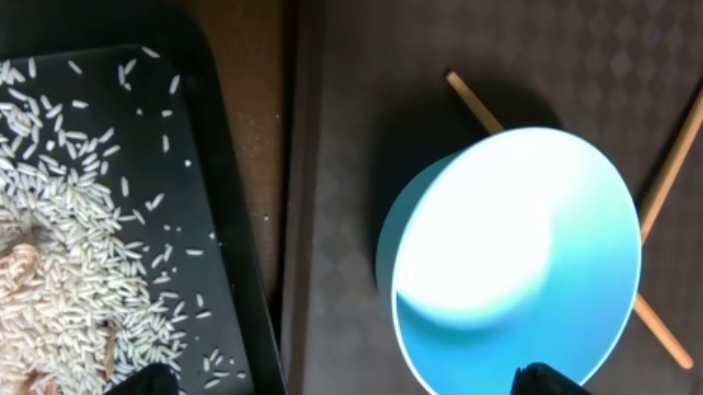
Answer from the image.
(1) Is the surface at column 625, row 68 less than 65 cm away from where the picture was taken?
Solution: yes
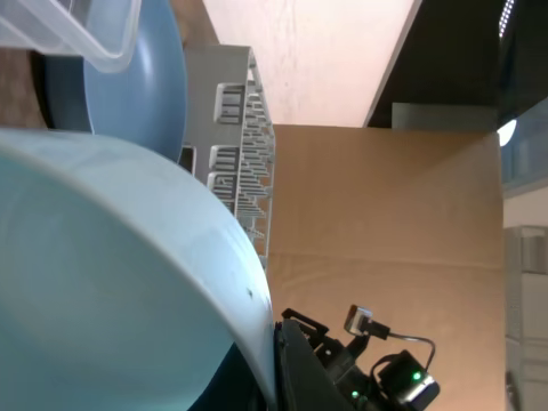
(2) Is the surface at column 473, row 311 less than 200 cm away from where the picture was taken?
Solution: yes
